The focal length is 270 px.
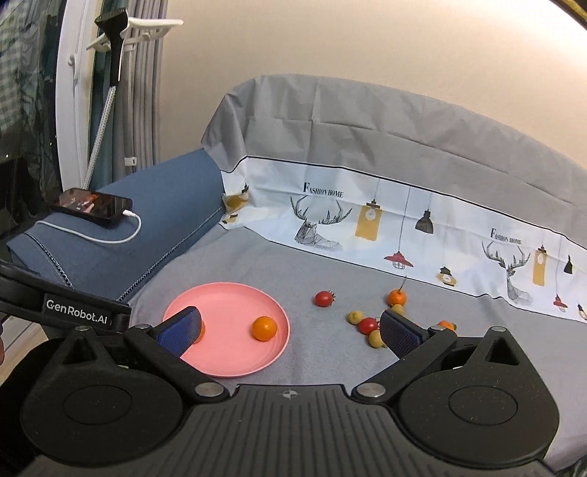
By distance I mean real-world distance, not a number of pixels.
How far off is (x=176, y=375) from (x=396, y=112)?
0.80 meters

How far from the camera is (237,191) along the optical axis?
0.72 meters

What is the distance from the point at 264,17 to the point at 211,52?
24.4 centimetres

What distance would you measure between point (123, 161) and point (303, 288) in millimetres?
776

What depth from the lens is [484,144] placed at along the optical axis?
25.06 inches

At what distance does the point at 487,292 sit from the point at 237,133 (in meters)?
0.81

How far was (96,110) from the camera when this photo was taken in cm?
71.4

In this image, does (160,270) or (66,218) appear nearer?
(66,218)

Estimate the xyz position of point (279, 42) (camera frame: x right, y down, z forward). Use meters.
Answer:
(-0.043, -0.692, 0.750)

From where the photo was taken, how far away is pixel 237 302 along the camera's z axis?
0.47 metres

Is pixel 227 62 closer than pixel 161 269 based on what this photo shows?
No

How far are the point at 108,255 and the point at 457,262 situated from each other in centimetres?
80.3

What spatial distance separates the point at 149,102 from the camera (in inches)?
35.13

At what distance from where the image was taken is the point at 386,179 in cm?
71.8

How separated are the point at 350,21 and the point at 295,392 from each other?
0.98 metres

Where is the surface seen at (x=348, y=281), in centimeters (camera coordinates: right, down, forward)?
(12.3, 7.6, 58.1)

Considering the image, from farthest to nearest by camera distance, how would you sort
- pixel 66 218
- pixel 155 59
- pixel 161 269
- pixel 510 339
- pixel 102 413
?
pixel 155 59 → pixel 161 269 → pixel 66 218 → pixel 510 339 → pixel 102 413

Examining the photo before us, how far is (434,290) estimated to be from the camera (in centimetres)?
57.4

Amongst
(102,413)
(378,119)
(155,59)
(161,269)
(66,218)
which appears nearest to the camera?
(102,413)

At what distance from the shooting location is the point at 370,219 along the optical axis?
752 mm

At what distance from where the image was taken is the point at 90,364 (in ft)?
0.19

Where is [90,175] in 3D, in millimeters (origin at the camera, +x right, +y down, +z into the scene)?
(-630, -220, 670)
